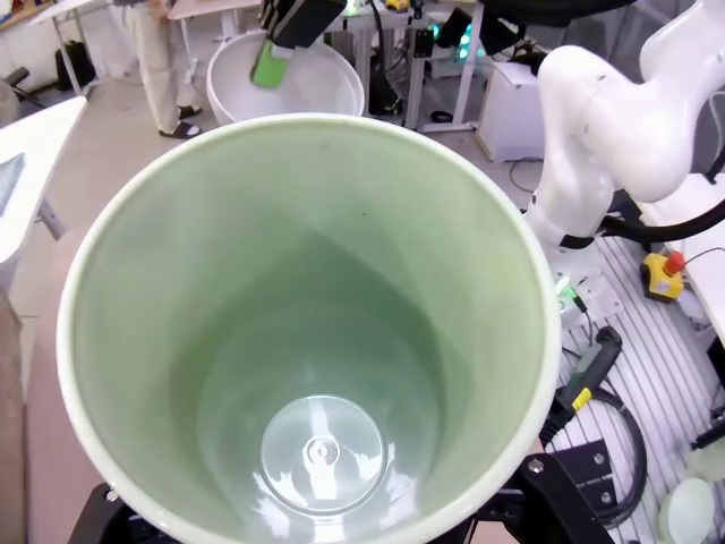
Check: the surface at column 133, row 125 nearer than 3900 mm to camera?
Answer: Yep
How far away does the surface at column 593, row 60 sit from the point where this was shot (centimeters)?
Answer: 41.1
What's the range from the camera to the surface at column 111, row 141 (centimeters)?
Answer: 221.6
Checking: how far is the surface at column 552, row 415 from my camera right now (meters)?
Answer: 0.521
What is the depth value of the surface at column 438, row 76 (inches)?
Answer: 103.3
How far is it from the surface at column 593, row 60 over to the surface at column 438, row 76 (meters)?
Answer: 2.517
